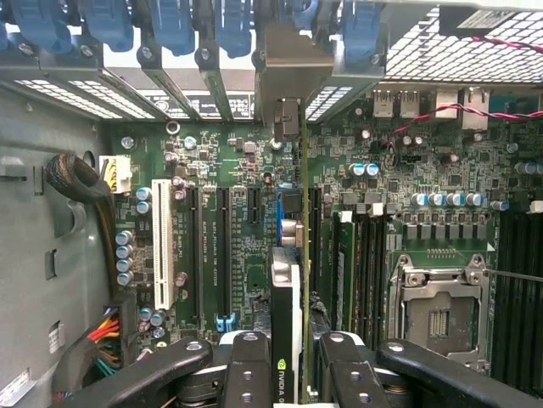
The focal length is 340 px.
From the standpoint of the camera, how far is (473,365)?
0.812ft

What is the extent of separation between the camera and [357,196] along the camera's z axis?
0.234 meters

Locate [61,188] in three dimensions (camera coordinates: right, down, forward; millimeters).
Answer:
(-102, -10, 161)

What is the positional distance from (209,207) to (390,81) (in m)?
0.139

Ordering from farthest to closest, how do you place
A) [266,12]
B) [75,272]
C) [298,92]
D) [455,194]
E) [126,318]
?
[455,194], [126,318], [75,272], [298,92], [266,12]

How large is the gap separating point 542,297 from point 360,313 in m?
0.140

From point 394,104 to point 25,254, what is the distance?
22.5 cm

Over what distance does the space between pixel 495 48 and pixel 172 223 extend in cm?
20.3

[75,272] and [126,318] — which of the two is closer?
[75,272]

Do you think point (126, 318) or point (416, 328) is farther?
point (416, 328)

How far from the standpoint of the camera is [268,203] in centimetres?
23.3

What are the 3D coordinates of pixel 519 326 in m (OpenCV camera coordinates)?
(0.187, 0.089, 0.248)

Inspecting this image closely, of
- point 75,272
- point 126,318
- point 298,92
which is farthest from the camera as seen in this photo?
point 126,318

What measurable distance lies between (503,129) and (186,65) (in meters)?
0.230

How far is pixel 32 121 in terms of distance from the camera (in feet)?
0.504

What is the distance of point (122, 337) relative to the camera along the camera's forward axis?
0.210 meters

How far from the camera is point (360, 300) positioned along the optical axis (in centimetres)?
23.9

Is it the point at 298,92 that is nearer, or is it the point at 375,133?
the point at 298,92

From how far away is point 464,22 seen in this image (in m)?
0.095

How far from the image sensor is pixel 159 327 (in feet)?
0.765

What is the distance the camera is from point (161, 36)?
105 mm

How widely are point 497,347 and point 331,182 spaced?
179 mm

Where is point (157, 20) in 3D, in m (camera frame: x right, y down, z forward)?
(-0.035, -0.057, 0.102)
